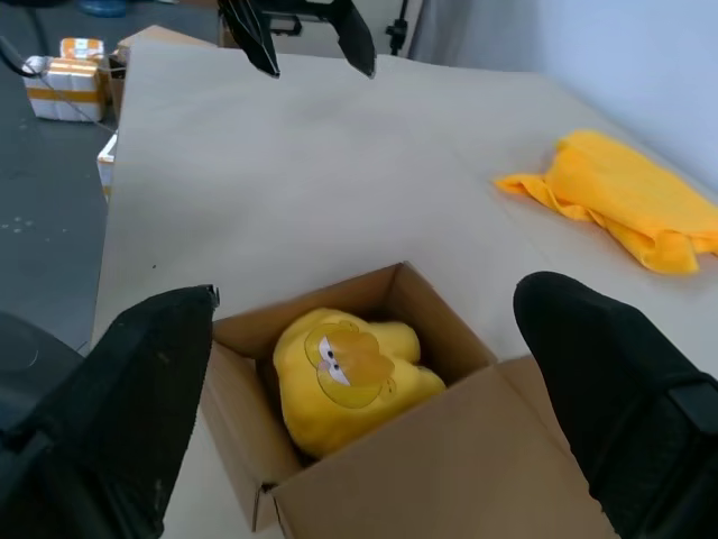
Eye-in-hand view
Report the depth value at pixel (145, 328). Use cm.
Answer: I'd say 7 cm.
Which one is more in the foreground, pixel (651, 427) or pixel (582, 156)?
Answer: Pixel (651, 427) is closest.
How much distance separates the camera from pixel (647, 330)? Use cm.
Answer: That's 7 cm.
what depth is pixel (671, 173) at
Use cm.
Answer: Close to 54 cm.
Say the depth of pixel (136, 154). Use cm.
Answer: Depth: 43 cm.
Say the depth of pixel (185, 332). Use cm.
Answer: It's about 8 cm away.
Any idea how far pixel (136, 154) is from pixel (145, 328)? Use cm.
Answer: 42 cm
